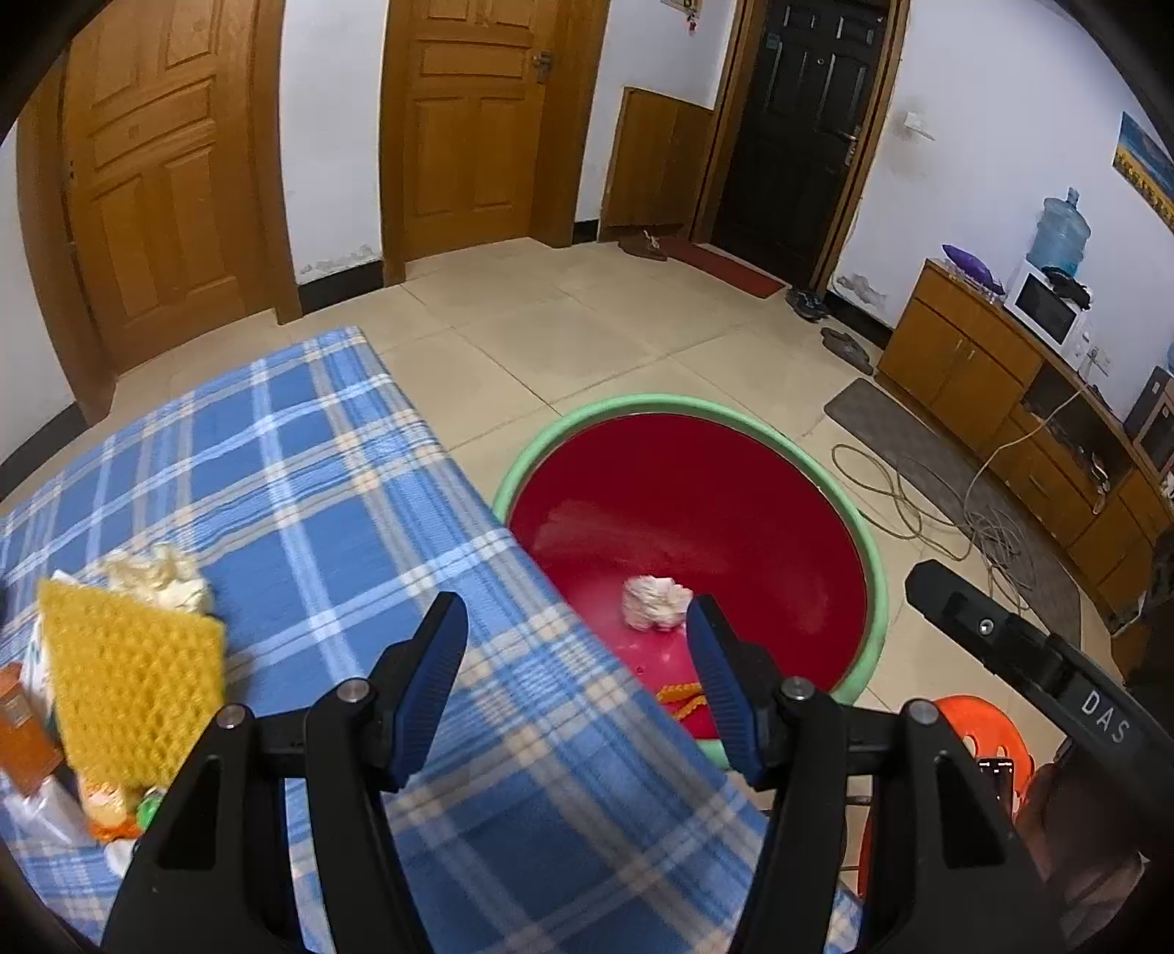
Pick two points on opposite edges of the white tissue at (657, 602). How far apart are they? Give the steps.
Actual size ≈ 5.3 cm
Edges: (657, 577), (657, 629)
Apparent size = 629 − 577 = 52 px
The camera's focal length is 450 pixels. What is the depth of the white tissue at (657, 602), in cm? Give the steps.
Distance = focal length × actual size / apparent size = 450 × 5.3 / 52 = 45.9 cm
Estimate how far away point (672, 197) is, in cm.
221.7
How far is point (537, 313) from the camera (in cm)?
150.7
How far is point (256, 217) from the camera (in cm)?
110.8
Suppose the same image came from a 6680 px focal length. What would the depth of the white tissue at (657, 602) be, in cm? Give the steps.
Distance = focal length × actual size / apparent size = 6680 × 5.3 / 52 = 680.8 cm
